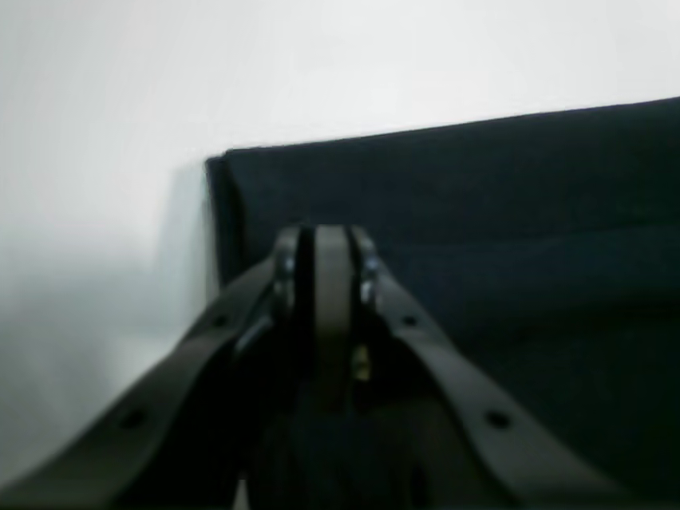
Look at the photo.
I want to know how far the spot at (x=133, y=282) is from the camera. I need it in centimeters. 18.8 cm
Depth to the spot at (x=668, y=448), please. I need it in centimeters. 17.0 cm
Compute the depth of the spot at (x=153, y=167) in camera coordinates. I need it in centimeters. 19.4 cm
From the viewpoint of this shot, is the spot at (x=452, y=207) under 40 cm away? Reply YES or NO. YES
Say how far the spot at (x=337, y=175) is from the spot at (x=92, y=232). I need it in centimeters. 11.3 cm
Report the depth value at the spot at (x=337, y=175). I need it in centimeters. 18.0 cm
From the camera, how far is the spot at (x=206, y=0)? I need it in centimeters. 20.4 cm
